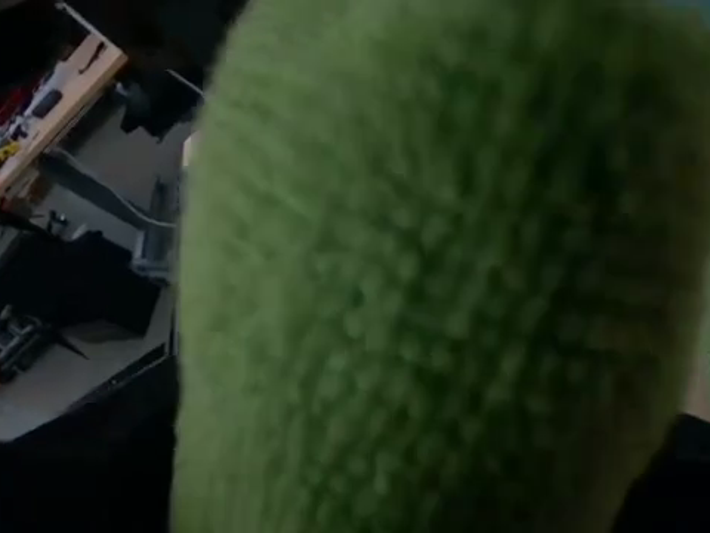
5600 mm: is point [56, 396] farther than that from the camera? no
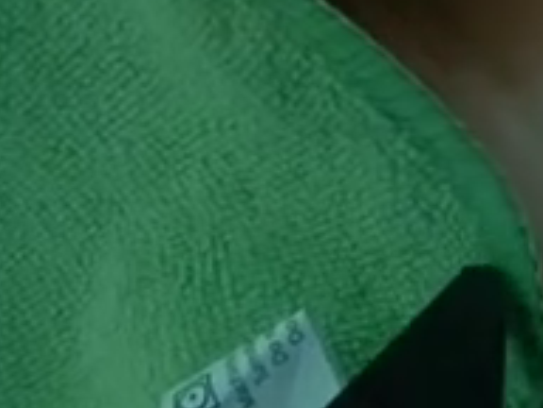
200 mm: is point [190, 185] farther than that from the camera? no
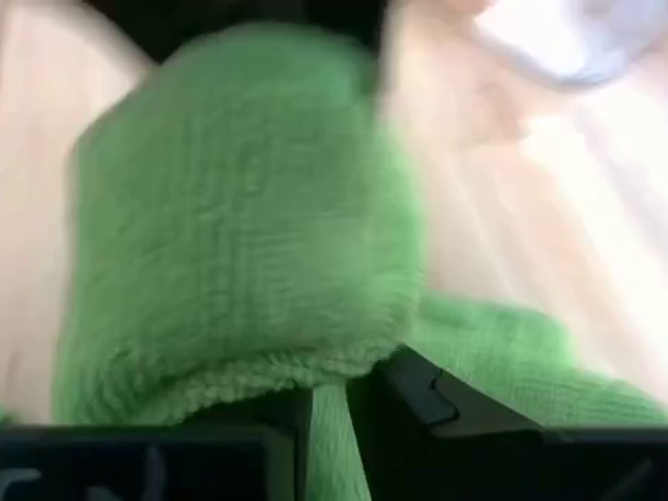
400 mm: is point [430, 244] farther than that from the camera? no
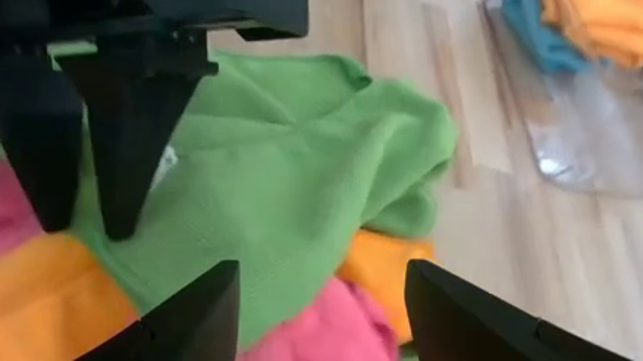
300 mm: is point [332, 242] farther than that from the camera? no
